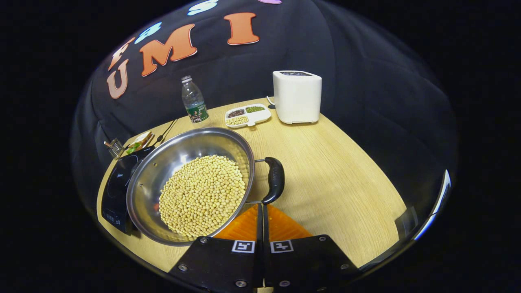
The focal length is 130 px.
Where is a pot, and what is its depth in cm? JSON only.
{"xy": [191, 183], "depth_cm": 22.9}
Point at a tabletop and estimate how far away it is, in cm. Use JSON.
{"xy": [338, 171], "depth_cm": 21.8}
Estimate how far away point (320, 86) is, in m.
0.288
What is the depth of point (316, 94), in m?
0.295
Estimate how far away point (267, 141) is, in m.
0.325
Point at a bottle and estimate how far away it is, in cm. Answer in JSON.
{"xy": [193, 99], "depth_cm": 30.6}
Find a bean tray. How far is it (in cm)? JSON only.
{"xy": [248, 115], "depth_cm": 42.9}
